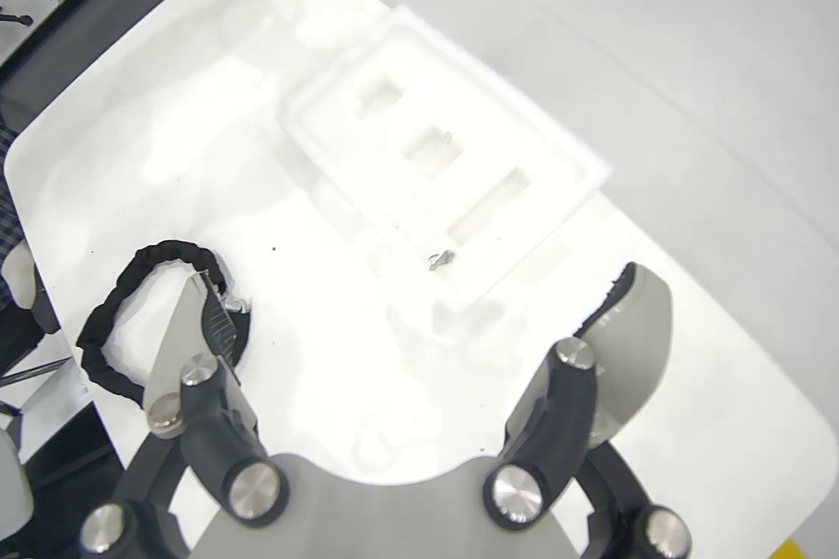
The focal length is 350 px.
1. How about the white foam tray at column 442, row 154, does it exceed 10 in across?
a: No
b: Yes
a
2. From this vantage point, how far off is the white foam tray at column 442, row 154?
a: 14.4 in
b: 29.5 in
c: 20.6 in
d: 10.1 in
a
